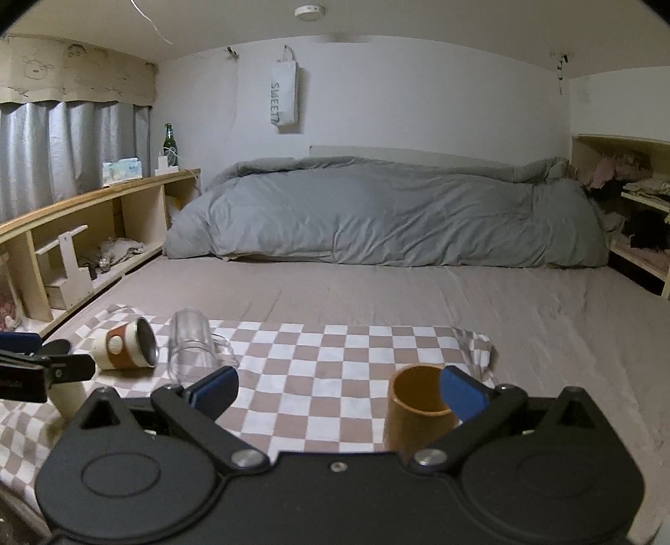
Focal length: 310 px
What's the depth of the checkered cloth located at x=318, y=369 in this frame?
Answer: It's 462 mm away.
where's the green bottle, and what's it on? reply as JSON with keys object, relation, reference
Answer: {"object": "green bottle", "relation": "on", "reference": "top of the wooden shelf on the left"}
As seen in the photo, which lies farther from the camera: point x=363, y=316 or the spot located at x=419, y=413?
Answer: Point x=363, y=316, it's more distant.
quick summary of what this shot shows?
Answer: A robot gripper faces a bed in a small room, with some cups on a patterned cloth, a grey duvet against the far wall and wooden shelves on both sides.
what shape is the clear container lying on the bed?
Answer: roughly cylindrical
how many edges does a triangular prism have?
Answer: 9 edges
